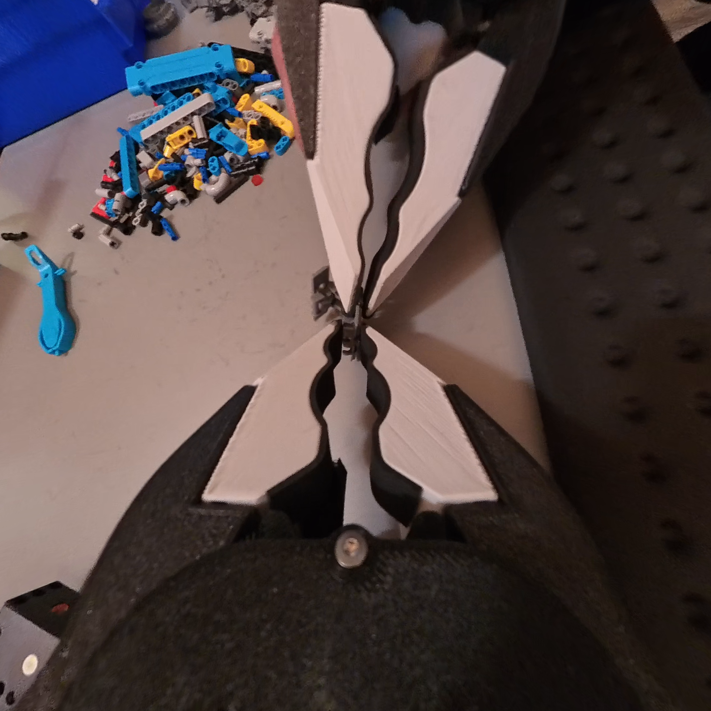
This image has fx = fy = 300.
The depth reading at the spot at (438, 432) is 7.9 centimeters.
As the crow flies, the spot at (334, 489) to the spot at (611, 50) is 27.6 centimeters.
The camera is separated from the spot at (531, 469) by 7.0 centimeters.
